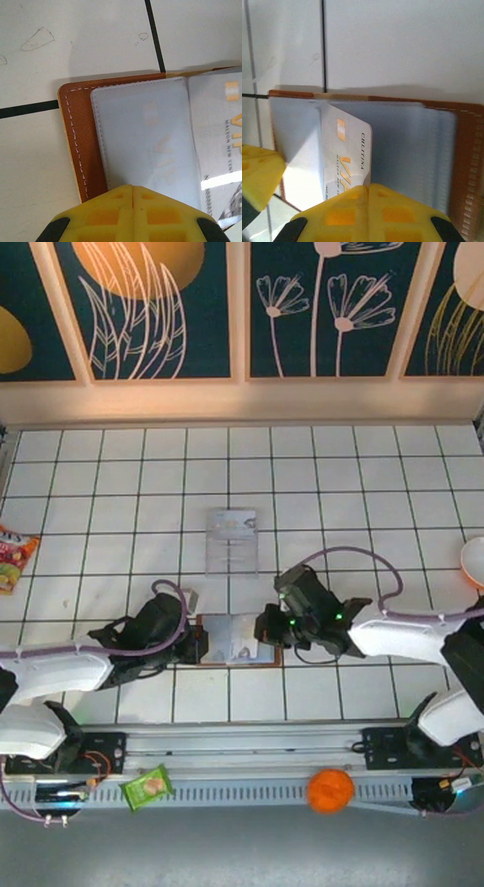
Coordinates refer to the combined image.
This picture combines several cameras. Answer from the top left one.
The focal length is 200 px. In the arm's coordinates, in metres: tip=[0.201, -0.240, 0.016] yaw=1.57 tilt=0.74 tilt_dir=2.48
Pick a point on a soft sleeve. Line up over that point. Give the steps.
Soft sleeve: at (143, 136)
Going straight down, the gripper lands at: (120, 192)
Offset right in the image ≈ 0.008 m
Offset up in the image ≈ 0.028 m
Image right, in the arm's axes = (cos(yaw), sin(yaw)) = (cos(1.57), sin(1.57)) = (0.001, 1.000)
Image up, in the arm's axes = (-sin(yaw), cos(yaw)) = (-1.000, 0.001)
Move = offset right · image right + offset up · image up = 0.008 · (0.001, 1.000) + 0.028 · (-1.000, 0.001) = (-0.028, 0.008) m
New position = tip + move = (0.201, -0.240) + (-0.028, 0.008) = (0.173, -0.232) m
Length of the move = √((-0.028)² + 0.008²) = 0.029 m
Lined up before moving (within 0.02 m)? 0.029 ≥ 0.02, so no
